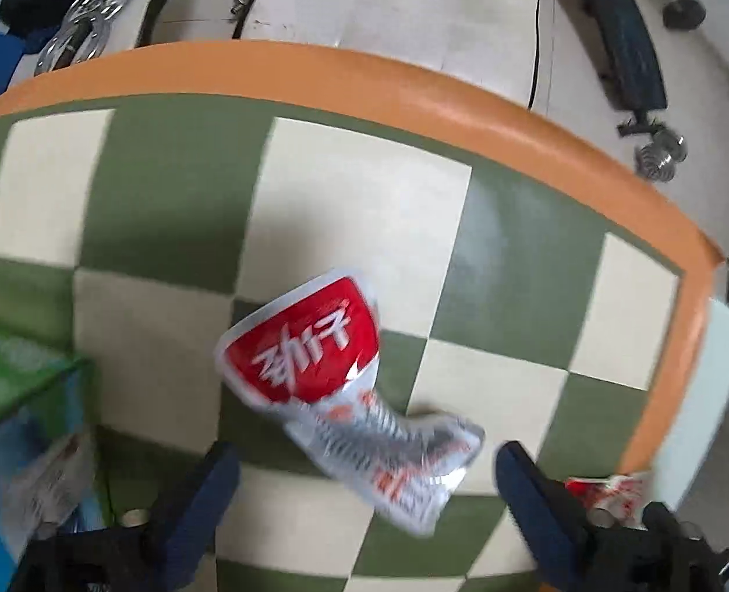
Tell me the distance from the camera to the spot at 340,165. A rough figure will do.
Around 15 centimetres.
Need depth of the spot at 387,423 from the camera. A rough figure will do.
Around 16 centimetres.
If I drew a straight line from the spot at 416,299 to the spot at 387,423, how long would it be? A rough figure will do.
Around 6 centimetres.
